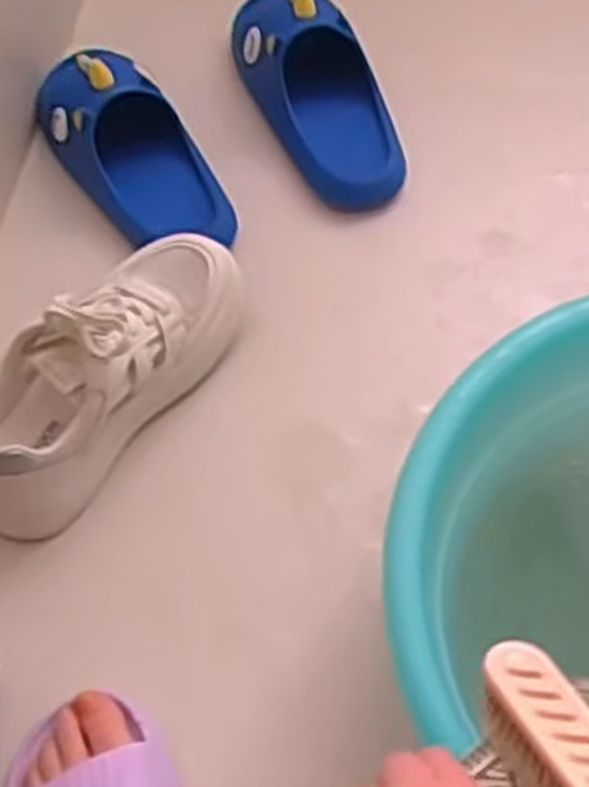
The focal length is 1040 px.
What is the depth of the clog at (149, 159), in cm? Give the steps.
Endpoints: (81, 49), (230, 247)
Physical size ~ 20.0 cm
Size in pixels = sqrt((230 - 81)**2 + (247 - 49)**2) = 248 px
Depth = focal length * physical size / size in pixels = 1040 * 20.0 / 248 = 83.9 cm
